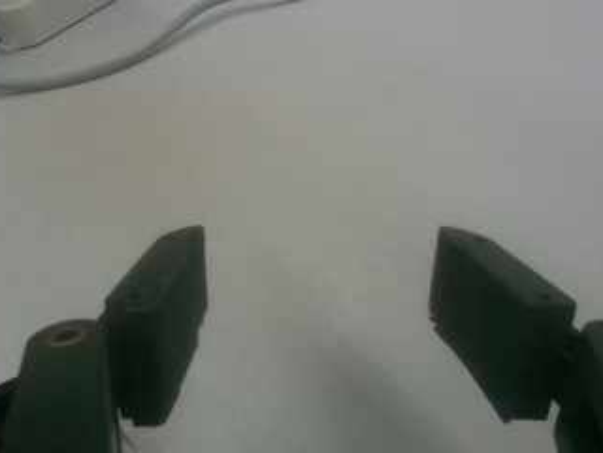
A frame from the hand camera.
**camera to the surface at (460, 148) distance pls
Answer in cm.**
It's 20.7 cm away.

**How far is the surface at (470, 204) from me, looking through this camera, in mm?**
I'd say 184 mm.

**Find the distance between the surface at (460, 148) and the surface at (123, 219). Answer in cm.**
That's roughly 16.7 cm.

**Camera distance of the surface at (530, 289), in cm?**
The depth is 7.2 cm.

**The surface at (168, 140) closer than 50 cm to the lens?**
Yes

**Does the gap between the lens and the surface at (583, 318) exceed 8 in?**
No

